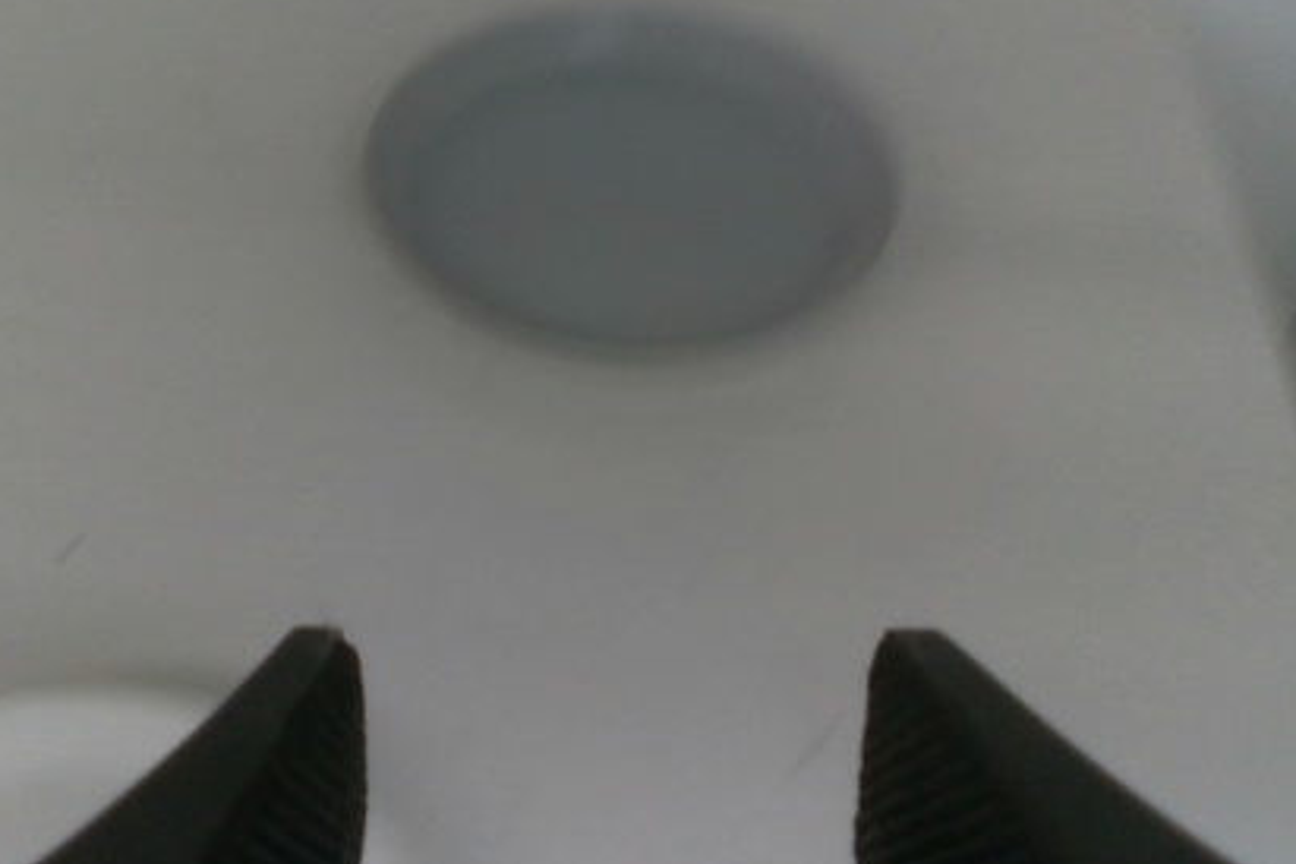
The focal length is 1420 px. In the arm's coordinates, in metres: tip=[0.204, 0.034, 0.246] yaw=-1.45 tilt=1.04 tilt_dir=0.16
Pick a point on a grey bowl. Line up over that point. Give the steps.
Grey bowl: pixel (635, 178)
Spot straight below the gripper: below the image
Offset right in the image ≈ 0.010 m
Offset up in the image ≈ 0.311 m
Image right, in the arm's axes = (cos(yaw), sin(yaw)) = (cos(-1.45), sin(-1.45)) = (0.121, -0.993)
Image up, in the arm's axes = (-sin(yaw), cos(yaw)) = (0.993, 0.121)
Move = offset right × image right + offset up × image up = 0.010 × (0.121, -0.993) + 0.311 × (0.993, 0.121) = (0.310, 0.028) m
Goal = tip + move = (0.204, 0.034) + (0.310, 0.028) = (0.514, 0.062) m
Length of the move = √(0.310² + 0.028²) = 0.311 m
Already lined up (within 0.02 m)? 0.311 ≥ 0.02, so no
